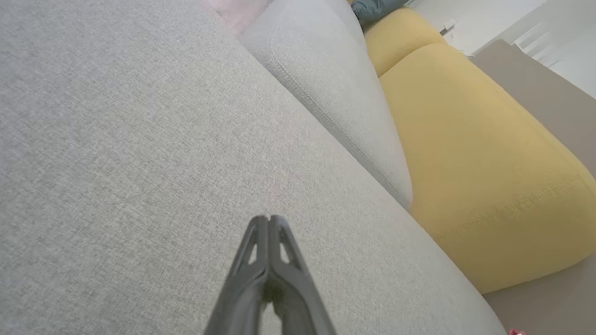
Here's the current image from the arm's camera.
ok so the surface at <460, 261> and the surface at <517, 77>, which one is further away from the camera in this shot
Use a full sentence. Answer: Seen from the camera, of the surface at <460, 261> and the surface at <517, 77> the further one is the surface at <517, 77>.
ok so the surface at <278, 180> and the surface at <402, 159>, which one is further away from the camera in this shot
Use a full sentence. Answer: Seen from the camera, of the surface at <278, 180> and the surface at <402, 159> the further one is the surface at <402, 159>.
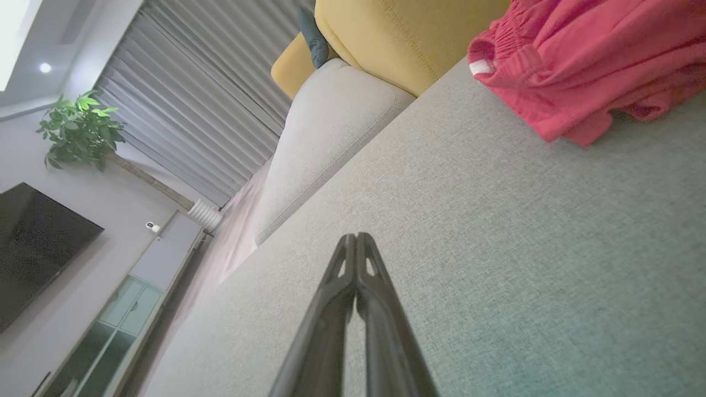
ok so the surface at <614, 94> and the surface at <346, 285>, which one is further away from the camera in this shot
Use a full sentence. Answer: Seen from the camera, of the surface at <614, 94> and the surface at <346, 285> the further one is the surface at <614, 94>.
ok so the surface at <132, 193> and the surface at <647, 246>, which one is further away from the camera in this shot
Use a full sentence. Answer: Seen from the camera, of the surface at <132, 193> and the surface at <647, 246> the further one is the surface at <132, 193>.
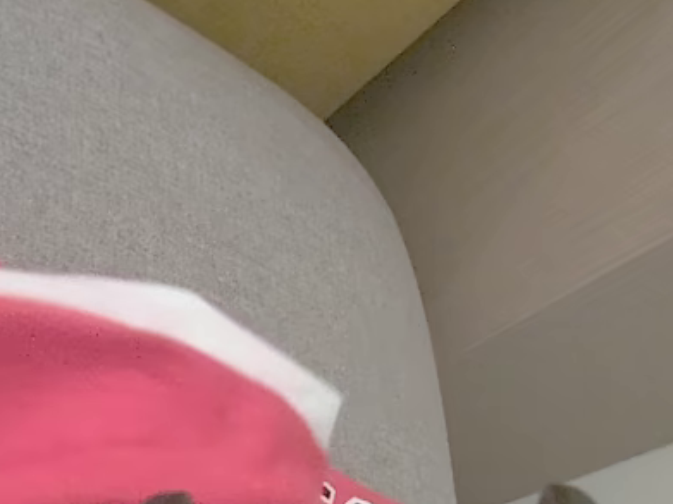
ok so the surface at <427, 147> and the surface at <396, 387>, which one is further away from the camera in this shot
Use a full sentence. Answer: Seen from the camera, of the surface at <427, 147> and the surface at <396, 387> the further one is the surface at <427, 147>.
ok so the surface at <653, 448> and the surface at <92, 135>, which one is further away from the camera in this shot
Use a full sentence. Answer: Seen from the camera, of the surface at <653, 448> and the surface at <92, 135> the further one is the surface at <653, 448>.
